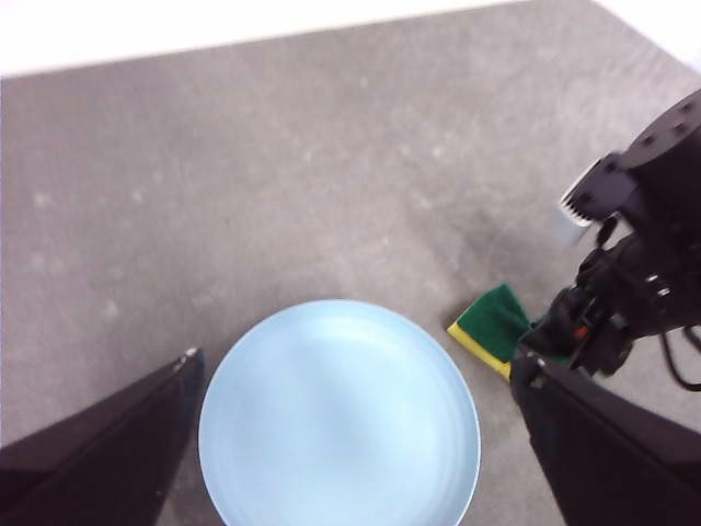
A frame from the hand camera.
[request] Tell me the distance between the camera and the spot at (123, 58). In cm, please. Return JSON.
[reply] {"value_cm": 61.6}
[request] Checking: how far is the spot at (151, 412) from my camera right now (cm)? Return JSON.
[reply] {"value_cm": 10.0}
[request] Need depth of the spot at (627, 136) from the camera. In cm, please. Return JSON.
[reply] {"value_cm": 69.3}
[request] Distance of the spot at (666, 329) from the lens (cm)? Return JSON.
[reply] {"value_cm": 32.2}
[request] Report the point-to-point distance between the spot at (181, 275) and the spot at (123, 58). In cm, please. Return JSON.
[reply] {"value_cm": 34.1}
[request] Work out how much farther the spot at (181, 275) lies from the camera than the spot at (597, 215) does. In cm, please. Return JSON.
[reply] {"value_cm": 13.7}
